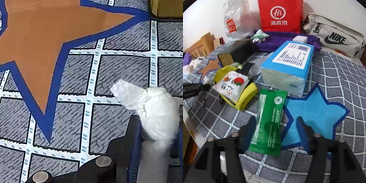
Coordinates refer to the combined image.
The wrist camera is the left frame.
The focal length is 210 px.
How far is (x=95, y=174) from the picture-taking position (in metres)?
0.076

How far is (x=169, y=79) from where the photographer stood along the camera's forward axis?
133mm

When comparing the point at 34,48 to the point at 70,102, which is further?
the point at 34,48

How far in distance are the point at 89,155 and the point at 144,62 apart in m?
0.075

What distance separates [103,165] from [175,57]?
0.323ft

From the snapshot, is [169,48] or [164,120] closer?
[164,120]

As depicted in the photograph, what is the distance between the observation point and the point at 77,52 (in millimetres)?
165

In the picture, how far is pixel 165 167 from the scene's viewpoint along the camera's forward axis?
10.6 centimetres

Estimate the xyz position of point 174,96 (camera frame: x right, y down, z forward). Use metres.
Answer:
(0.054, 0.004, 0.127)

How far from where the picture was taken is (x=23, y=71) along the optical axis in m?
0.172

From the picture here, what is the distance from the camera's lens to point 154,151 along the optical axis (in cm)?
10.9

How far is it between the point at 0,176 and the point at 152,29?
16.7 cm

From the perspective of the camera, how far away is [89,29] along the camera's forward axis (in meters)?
0.173

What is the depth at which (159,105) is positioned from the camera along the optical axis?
0.106 meters

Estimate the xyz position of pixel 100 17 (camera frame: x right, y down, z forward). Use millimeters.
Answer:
(5, -65, 177)

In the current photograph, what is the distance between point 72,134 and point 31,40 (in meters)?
0.099

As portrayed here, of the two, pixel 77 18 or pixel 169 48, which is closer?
pixel 169 48
